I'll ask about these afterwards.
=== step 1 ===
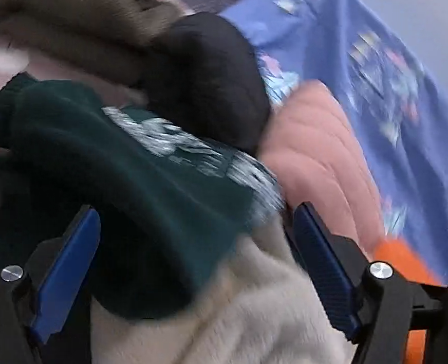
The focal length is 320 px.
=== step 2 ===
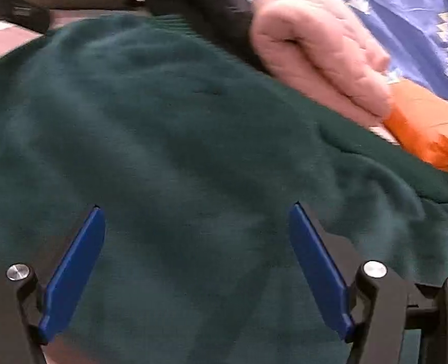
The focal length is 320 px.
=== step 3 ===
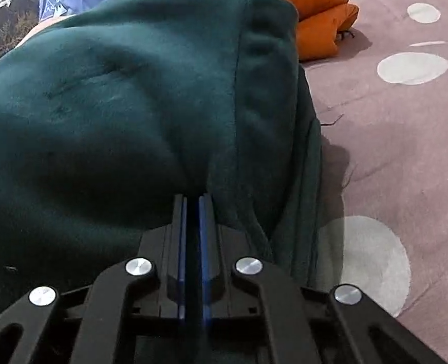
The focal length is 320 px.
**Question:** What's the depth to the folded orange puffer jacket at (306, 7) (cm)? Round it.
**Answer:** 30 centimetres

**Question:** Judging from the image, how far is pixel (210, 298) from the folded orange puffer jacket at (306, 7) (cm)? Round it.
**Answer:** 32 centimetres

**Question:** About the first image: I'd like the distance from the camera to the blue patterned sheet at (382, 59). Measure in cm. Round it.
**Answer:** 94 centimetres

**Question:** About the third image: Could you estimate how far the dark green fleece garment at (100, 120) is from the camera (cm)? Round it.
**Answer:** 13 centimetres

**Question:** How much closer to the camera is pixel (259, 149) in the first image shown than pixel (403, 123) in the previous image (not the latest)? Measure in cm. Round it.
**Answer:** 6 centimetres

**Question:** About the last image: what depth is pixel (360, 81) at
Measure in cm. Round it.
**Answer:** 26 centimetres

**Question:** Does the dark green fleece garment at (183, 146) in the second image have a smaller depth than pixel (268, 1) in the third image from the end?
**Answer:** Yes

